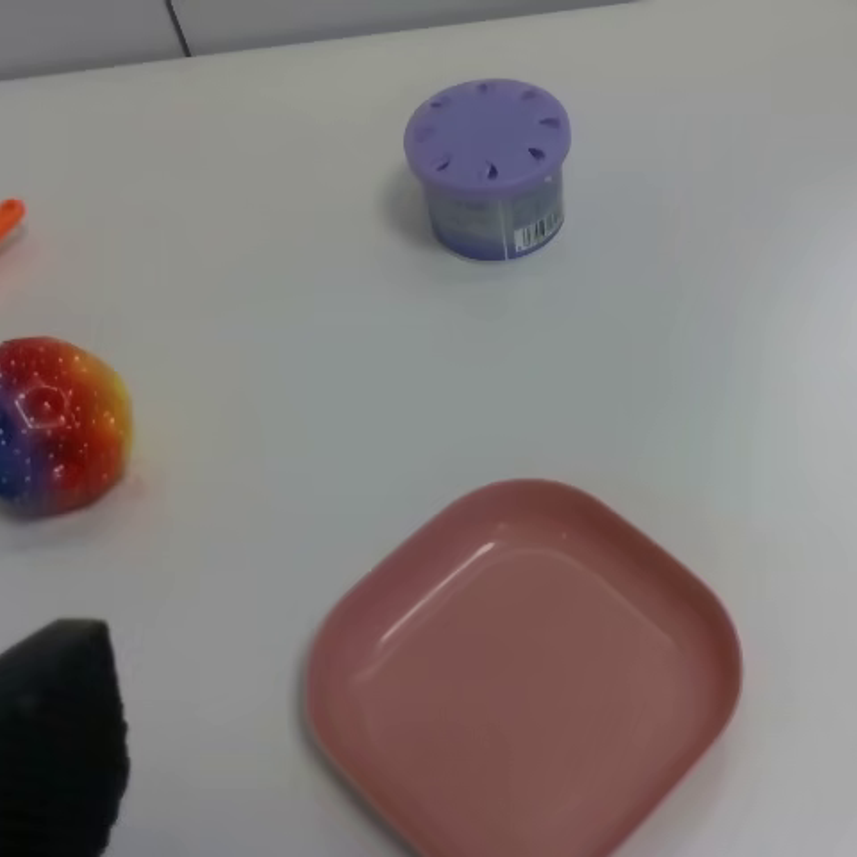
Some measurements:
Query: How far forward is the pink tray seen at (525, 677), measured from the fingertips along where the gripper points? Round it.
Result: Approximately 9 inches
